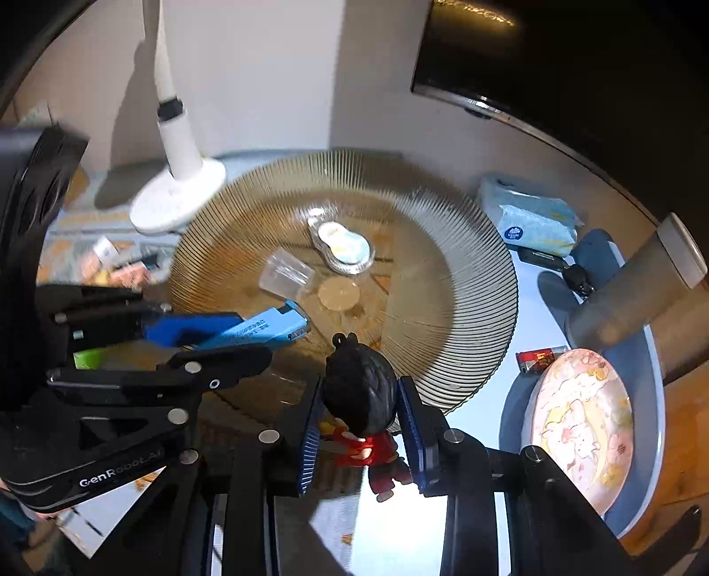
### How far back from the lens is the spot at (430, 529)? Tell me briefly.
15.9 centimeters from the camera.

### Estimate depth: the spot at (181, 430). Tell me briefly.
6.8 centimeters.

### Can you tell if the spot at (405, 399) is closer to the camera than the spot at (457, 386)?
Yes

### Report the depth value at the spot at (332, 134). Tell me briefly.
The spot at (332, 134) sits about 31.4 centimeters away.

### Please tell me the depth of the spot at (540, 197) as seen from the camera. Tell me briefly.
It's 25.6 centimeters away.

